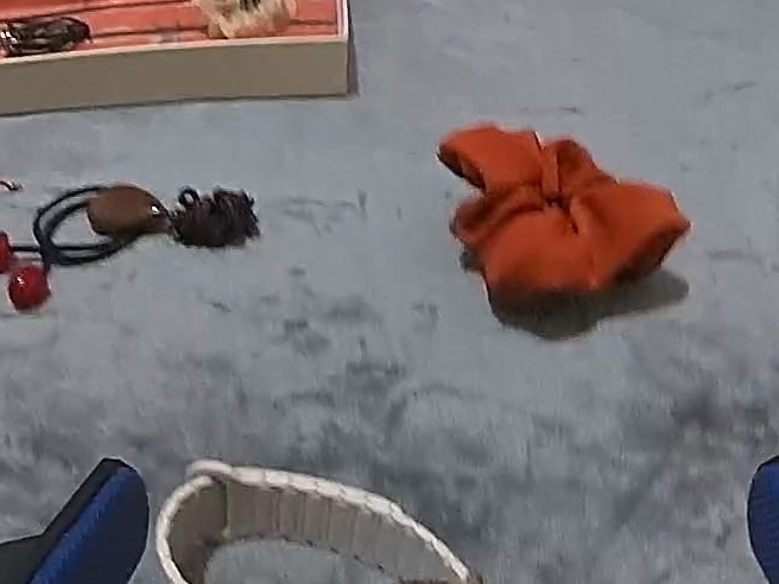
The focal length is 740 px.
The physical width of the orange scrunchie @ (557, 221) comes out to 72 millimetres.
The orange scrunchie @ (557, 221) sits 245 millimetres from the camera.
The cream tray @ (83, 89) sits 371 millimetres from the camera.
